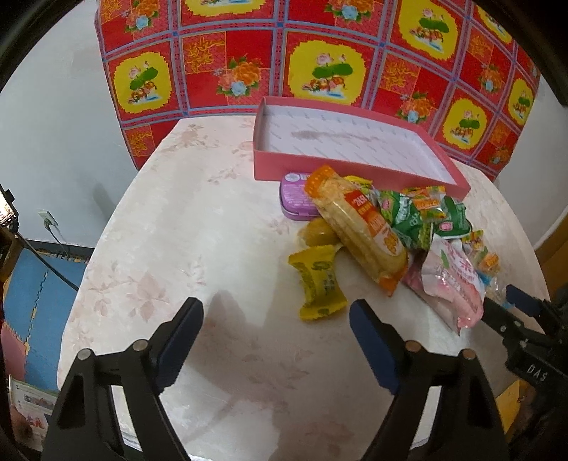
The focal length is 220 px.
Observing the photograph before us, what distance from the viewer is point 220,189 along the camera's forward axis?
0.643 ft

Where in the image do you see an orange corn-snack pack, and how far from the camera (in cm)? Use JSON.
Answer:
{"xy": [359, 227], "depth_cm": 13.5}

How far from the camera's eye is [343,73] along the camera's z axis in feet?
0.785

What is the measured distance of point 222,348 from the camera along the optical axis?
0.119 m

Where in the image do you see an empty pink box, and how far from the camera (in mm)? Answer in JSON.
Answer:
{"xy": [355, 142], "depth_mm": 269}

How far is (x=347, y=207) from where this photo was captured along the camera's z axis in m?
0.140

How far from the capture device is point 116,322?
116 millimetres

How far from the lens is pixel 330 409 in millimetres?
99

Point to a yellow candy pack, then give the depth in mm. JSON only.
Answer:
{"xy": [318, 284], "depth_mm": 128}

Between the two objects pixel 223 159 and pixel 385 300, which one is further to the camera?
pixel 223 159

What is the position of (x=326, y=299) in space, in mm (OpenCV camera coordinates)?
(32, 36, 129)

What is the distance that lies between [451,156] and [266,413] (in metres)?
0.523

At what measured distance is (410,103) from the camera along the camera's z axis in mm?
259

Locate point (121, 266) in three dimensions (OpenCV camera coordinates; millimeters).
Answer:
(-123, 20, 141)

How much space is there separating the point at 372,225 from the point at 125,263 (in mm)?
188

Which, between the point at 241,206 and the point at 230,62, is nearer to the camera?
the point at 241,206

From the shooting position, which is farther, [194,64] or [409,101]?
[409,101]

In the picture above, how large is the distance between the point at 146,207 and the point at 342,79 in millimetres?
314

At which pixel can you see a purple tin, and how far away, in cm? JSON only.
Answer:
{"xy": [296, 197], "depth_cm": 17.3}

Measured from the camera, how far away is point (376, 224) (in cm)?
14.1

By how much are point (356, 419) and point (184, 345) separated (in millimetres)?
111
